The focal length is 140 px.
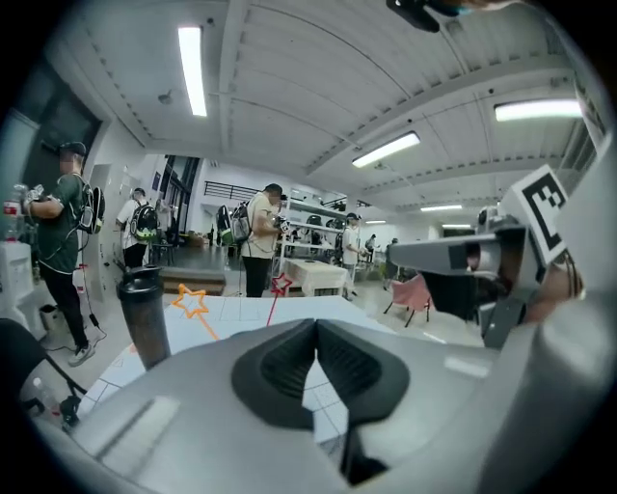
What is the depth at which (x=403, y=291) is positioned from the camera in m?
1.899

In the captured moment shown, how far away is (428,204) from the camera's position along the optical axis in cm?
385.5

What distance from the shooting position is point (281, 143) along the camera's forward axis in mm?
2413

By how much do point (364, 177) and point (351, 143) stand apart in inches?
60.70

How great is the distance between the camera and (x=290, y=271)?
2051mm

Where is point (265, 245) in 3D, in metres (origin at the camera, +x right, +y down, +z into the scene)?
(-0.480, 0.000, 1.464)

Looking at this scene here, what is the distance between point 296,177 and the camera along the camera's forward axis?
3.352 metres

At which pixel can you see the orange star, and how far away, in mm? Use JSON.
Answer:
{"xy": [190, 300], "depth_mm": 477}

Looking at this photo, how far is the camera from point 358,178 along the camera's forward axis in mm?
3430

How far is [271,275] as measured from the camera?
121.76 inches

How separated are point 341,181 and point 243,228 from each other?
3251mm

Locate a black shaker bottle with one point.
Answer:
[145, 313]

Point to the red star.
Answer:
[281, 284]

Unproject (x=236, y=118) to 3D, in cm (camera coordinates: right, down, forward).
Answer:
(-117.4, -198.5, 168.9)

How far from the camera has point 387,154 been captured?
1.842 metres

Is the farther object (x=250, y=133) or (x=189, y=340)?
(x=250, y=133)

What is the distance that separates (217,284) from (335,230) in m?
2.646

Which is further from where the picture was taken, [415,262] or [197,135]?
[197,135]

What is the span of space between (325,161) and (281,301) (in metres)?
2.810

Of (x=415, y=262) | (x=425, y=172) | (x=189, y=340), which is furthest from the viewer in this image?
(x=425, y=172)
